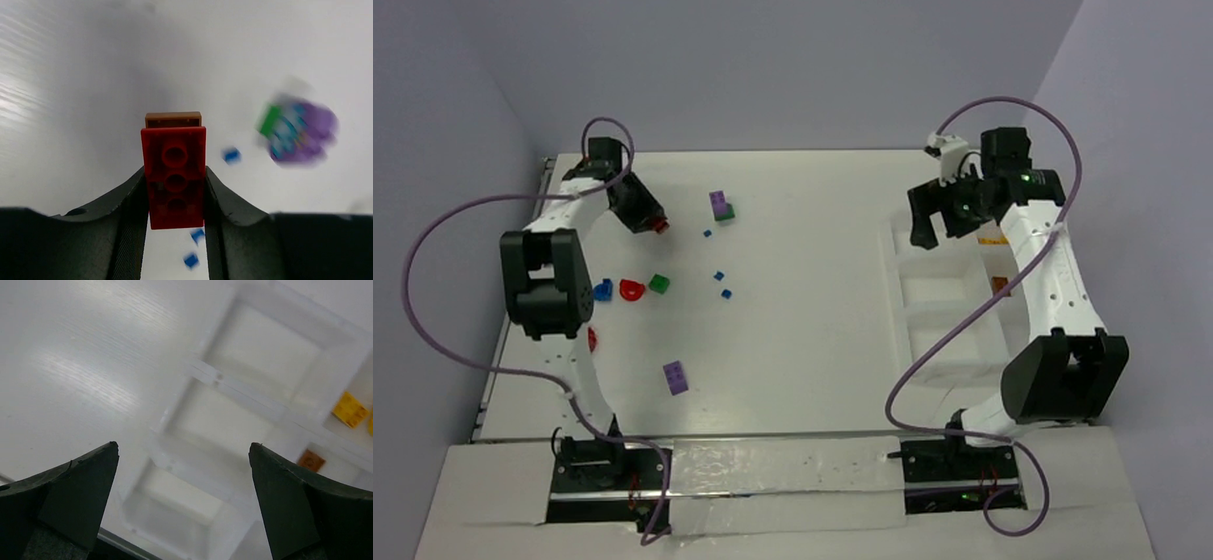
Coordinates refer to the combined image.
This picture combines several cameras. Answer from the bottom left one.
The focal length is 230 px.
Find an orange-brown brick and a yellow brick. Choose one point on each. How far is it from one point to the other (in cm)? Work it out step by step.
Orange-brown brick: at (311, 459), depth ≈ 34.1 cm
Yellow brick: at (350, 409), depth ≈ 31.1 cm
Offset in the image plane ≈ 8.4 cm
Depth offset = 34.1 - 31.1 = 3.0 cm
Total distance = sqrt(offset in the image plane^2 + depth offset^2) = sqrt(8.4^2 + 3.0^2) = 8.9 cm
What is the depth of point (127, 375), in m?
0.352
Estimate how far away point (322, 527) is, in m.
0.067
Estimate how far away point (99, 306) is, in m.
0.334
